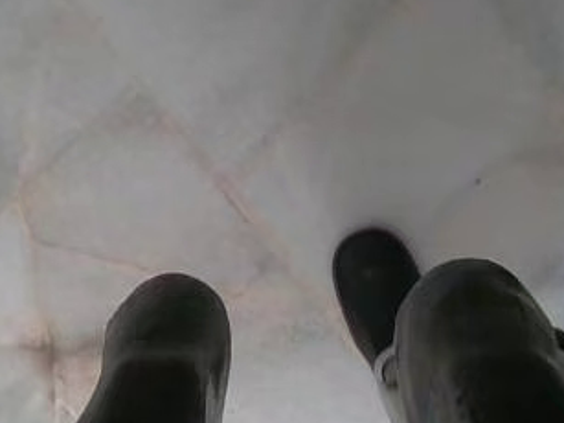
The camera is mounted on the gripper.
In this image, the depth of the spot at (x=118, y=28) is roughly 59.6 cm.
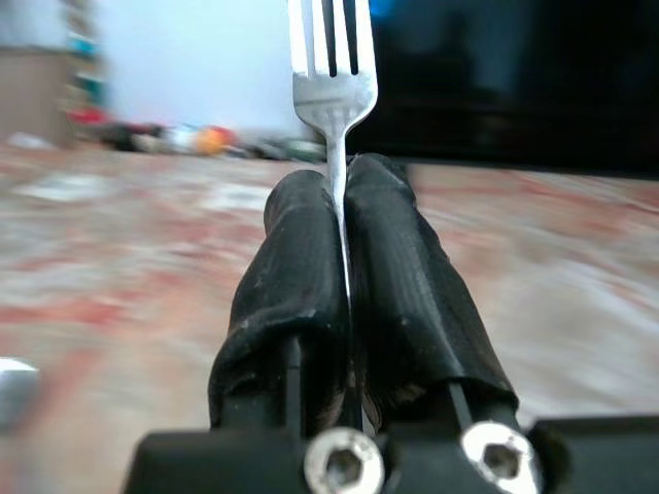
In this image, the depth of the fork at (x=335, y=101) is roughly 10.7 cm.
